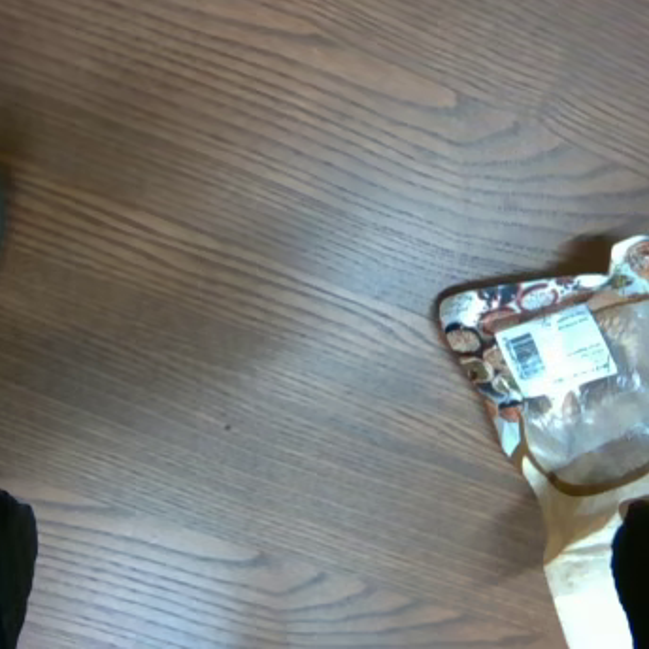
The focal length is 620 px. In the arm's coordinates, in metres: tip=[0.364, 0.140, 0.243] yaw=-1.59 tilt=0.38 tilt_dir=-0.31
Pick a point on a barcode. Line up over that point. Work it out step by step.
Barcode: pixel (525, 353)
Where the gripper would land: (267, 328)
Error right in the image: about 0.133 m
Error up in the image: about -0.009 m
Image right, in the arm's axes = (cos(yaw), sin(yaw)) = (cos(-1.59), sin(-1.59)) = (-0.019, -1.000)
Image up, in the arm's axes = (-sin(yaw), cos(yaw)) = (1.000, -0.019)
Move = error right * image right + error up * image up = 0.133 * (-0.019, -1.000) + (-0.009) * (1.000, -0.019) = (-0.012, -0.133) m
New position = tip + move = (0.364, 0.140) + (-0.012, -0.133) = (0.352, 0.007) m
Distance to move = sqrt((-0.012)^2 + (-0.133)^2) = 0.134 m
Lined up before the move (within 0.02 m)? 0.134 >= 0.02, so no
